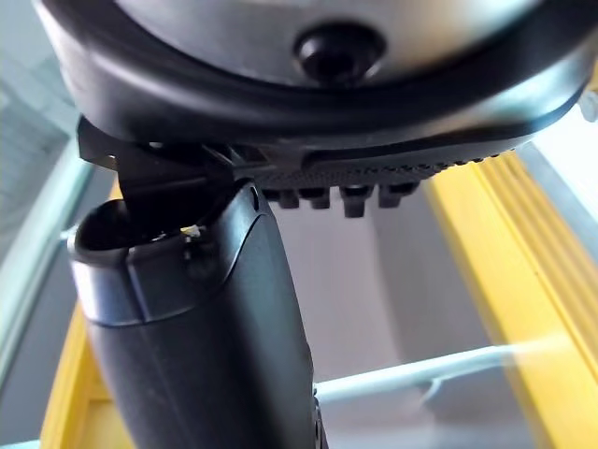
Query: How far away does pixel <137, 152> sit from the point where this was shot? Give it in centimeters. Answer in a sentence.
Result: The camera is separated from pixel <137, 152> by 6.7 cm.
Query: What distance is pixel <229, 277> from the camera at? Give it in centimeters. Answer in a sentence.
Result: The depth of pixel <229, 277> is 5.8 cm.
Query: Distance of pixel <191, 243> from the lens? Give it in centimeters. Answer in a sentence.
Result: Pixel <191, 243> has a depth from the camera of 5.4 cm.
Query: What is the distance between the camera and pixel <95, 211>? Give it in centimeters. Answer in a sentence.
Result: The depth at pixel <95, 211> is 7.0 cm.
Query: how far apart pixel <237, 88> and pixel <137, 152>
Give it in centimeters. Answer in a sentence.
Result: The distance of pixel <237, 88> from pixel <137, 152> is about 3.3 cm.
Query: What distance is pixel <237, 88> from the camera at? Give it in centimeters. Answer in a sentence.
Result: Pixel <237, 88> has a depth from the camera of 5.1 cm.
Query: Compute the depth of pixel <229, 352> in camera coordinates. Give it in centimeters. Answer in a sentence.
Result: From the viewpoint of this photo, pixel <229, 352> is 6.0 cm away.
